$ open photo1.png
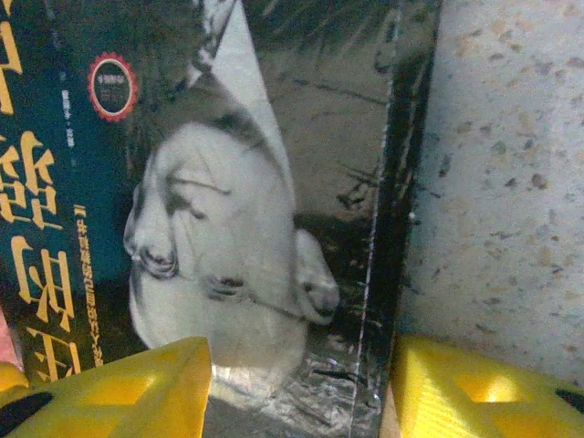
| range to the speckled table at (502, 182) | 7.3 cm. |
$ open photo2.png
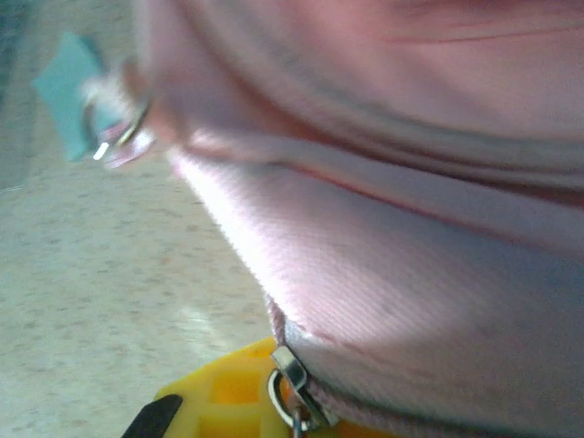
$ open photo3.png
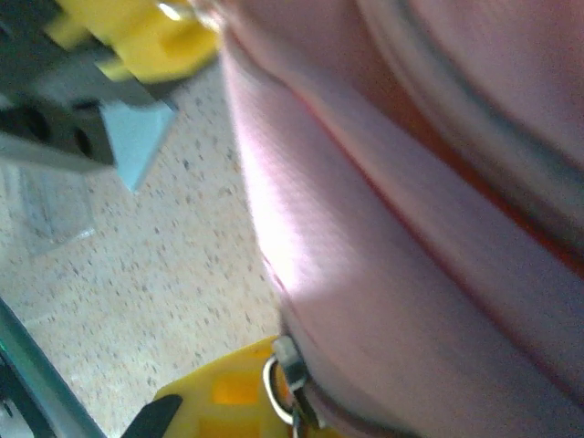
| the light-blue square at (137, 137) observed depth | 18.1 cm. |
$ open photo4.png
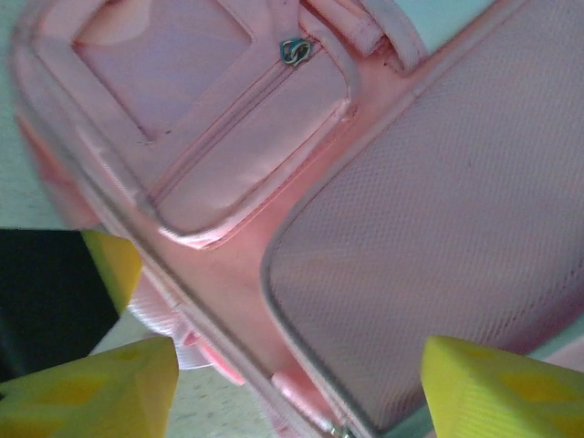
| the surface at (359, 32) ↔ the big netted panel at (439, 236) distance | 9.0 cm. |
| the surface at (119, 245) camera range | 14.5 cm. |
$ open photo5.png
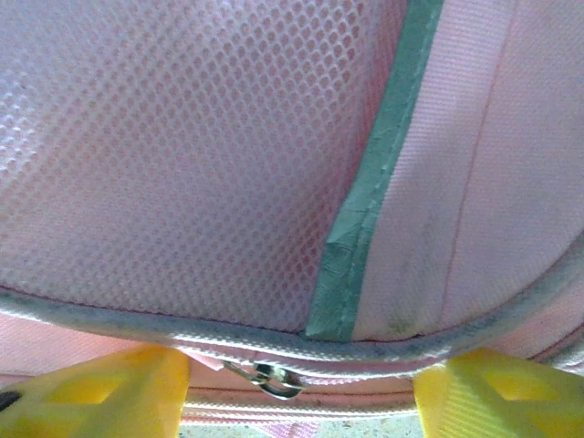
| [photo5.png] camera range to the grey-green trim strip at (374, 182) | 6.6 cm. |
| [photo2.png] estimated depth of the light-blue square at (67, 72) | 24.9 cm. |
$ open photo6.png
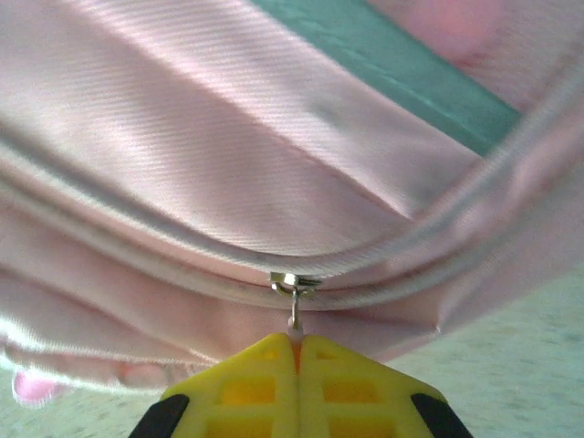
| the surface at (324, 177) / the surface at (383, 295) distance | 4.3 cm. |
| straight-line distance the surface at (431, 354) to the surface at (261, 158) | 12.1 cm. |
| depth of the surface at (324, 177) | 9.1 cm. |
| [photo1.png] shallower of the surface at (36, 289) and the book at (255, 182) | The book at (255, 182). |
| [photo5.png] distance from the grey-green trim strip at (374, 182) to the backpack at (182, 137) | 3.5 cm. |
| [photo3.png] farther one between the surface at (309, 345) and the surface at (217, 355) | The surface at (217, 355). |
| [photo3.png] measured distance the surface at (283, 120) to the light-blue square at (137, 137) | 12.4 cm. |
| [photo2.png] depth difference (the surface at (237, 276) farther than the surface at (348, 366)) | 10.8 cm. |
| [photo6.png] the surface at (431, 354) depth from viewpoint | 15.6 cm. |
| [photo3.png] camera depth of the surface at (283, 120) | 8.5 cm. |
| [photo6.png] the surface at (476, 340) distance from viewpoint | 15.4 cm. |
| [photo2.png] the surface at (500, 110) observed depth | 14.3 cm. |
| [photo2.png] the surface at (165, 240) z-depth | 19.9 cm. |
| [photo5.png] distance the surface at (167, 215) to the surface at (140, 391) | 3.4 cm. |
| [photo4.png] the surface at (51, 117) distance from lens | 18.1 cm. |
